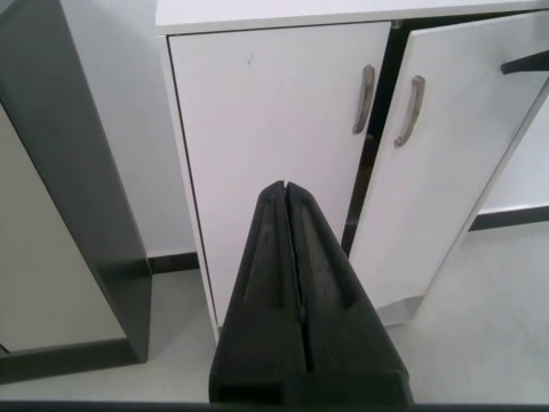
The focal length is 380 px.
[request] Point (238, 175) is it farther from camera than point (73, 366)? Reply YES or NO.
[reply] NO.
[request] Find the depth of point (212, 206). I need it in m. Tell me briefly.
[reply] 0.567 meters, roughly.
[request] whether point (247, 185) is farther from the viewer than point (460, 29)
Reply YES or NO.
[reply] YES.
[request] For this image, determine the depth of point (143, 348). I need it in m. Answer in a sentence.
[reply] It's about 0.931 meters away.
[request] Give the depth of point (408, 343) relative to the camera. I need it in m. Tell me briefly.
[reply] Approximately 1.003 meters.
